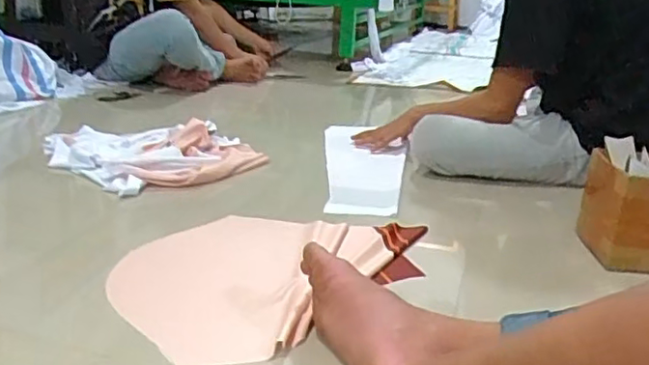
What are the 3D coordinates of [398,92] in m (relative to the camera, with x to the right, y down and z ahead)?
(0.339, -0.414, 2.811)

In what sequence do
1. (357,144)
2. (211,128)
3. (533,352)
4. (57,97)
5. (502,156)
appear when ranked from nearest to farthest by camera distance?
(533,352)
(502,156)
(357,144)
(211,128)
(57,97)

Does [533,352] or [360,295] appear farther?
[360,295]

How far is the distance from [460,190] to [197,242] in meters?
0.593

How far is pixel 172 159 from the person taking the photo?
1.412 m

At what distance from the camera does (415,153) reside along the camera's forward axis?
142.2 cm

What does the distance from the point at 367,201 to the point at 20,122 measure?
182.7cm

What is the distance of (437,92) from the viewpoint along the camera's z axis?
2785mm

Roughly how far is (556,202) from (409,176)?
0.339 meters

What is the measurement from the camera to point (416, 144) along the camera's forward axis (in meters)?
1.415

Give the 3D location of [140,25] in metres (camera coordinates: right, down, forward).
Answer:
(-0.822, -0.701, 2.738)

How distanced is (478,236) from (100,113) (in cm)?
197.1

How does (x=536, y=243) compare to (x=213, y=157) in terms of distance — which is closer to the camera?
(x=536, y=243)

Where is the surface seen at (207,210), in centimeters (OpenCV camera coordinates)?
(-27.8, 6.7, 145.1)

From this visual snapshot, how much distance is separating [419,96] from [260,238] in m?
1.938

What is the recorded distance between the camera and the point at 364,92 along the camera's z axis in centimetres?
278.2

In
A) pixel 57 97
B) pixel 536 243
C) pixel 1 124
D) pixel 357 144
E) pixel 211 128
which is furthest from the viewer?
pixel 57 97

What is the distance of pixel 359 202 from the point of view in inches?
48.42

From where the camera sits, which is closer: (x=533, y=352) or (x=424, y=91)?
(x=533, y=352)

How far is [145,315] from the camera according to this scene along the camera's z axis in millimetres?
793

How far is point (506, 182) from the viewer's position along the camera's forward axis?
54.45 inches

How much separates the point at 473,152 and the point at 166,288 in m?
0.801

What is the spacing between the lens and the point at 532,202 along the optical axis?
1235mm
